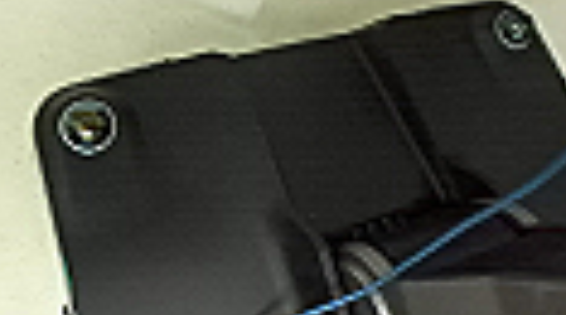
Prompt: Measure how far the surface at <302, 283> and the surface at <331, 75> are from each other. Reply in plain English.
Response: Measured point to point, the surface at <302, 283> and the surface at <331, 75> are 26.8 centimetres apart.

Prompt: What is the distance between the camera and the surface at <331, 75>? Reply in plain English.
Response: The surface at <331, 75> appears at a camera distance of 56.0 centimetres.

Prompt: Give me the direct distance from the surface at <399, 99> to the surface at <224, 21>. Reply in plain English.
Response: The actual distance between the surface at <399, 99> and the surface at <224, 21> is close to 40.4 centimetres.

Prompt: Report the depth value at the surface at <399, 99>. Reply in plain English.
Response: From the viewpoint of this photo, the surface at <399, 99> is 54.8 centimetres away.

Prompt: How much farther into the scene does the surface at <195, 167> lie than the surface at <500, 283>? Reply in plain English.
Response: Measured from the camera, the surface at <195, 167> sits behind the surface at <500, 283> by 15.5 centimetres.

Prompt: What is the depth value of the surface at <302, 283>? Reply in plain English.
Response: The z-distance from the camera to the surface at <302, 283> is 41.5 centimetres.

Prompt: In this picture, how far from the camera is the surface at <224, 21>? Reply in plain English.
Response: Looking through the camera, the surface at <224, 21> is about 81.1 centimetres away.

